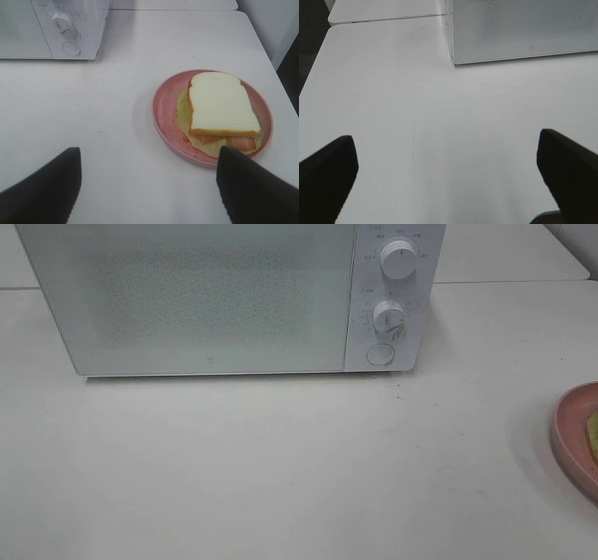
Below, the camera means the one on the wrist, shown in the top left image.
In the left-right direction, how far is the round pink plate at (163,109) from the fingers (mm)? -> 32 millimeters right
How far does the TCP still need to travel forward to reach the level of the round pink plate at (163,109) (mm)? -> 296 millimeters
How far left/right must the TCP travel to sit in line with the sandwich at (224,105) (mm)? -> 128 millimeters right
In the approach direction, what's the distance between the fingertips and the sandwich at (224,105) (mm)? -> 254 millimeters
